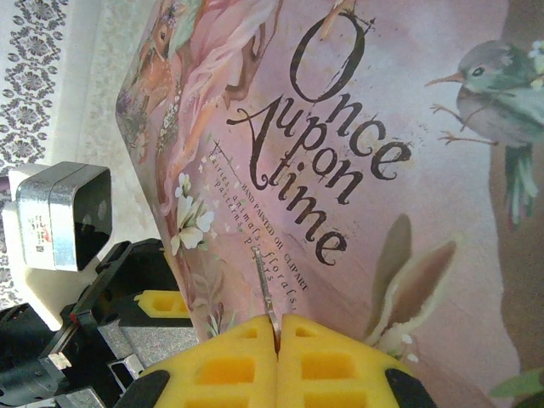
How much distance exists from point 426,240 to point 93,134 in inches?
21.91

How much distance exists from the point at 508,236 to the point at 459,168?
1.8 cm

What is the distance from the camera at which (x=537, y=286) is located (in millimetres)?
65

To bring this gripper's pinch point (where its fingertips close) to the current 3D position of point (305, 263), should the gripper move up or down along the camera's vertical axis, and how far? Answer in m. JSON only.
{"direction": "up", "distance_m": 0.018}

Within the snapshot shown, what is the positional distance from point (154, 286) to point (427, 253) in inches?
6.76

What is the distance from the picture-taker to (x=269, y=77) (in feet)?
0.386

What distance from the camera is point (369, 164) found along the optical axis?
91 mm

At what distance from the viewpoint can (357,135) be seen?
9.4 cm

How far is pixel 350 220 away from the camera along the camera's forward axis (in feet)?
0.306

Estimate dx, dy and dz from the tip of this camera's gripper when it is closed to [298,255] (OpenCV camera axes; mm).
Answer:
(8, -20, 11)

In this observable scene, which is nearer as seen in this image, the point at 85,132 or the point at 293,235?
the point at 293,235

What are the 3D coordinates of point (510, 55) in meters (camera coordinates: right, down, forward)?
(0.051, -0.033, 0.071)

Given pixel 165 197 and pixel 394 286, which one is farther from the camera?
pixel 165 197

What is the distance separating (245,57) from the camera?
0.418ft

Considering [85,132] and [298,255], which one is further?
[85,132]

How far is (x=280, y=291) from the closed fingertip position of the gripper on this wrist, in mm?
16

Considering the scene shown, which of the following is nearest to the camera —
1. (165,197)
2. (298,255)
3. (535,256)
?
(535,256)

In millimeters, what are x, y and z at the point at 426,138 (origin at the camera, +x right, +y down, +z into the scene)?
(38, -17, 82)

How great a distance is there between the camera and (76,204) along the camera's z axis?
13.9cm

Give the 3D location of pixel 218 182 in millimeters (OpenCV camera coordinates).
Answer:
(-21, -10, 132)

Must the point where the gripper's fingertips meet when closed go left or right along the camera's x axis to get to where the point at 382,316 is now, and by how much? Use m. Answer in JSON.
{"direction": "right", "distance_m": 0.027}

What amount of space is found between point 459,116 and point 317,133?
3.9cm

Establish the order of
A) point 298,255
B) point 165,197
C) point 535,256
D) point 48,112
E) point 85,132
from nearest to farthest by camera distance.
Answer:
1. point 535,256
2. point 298,255
3. point 165,197
4. point 85,132
5. point 48,112

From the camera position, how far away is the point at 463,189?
0.248ft

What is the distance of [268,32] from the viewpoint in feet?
0.392

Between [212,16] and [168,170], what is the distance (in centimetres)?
7.1

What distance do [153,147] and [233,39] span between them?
0.072 meters
